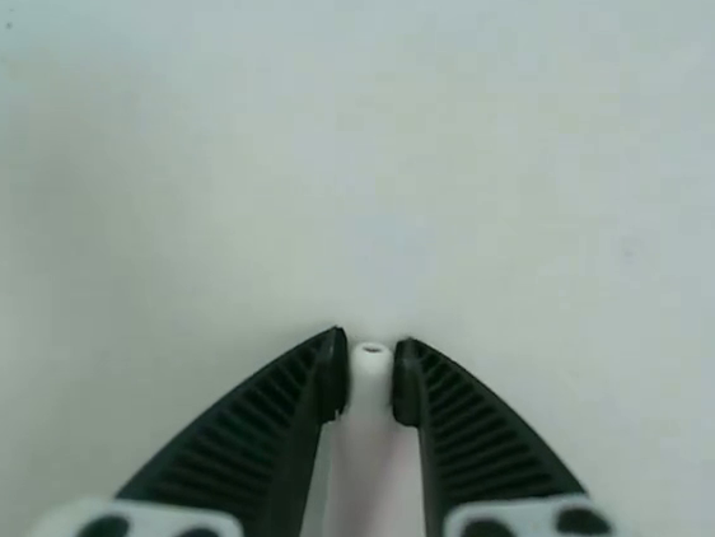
The distance from the camera to the white pen near 369,365 is 0.13 m.
The segment joining the white pen near 369,365 and point 489,335 has a length of 0.03 m.
Looking at point 124,376 and point 325,355, the one further back is point 124,376.
